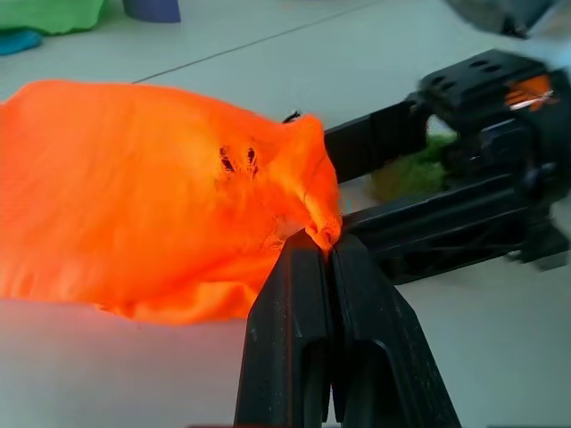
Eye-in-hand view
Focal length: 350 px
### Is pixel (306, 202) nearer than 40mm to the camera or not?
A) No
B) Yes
A) No

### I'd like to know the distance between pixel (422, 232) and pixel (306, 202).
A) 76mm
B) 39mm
B) 39mm

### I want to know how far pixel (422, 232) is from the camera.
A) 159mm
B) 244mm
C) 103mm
C) 103mm

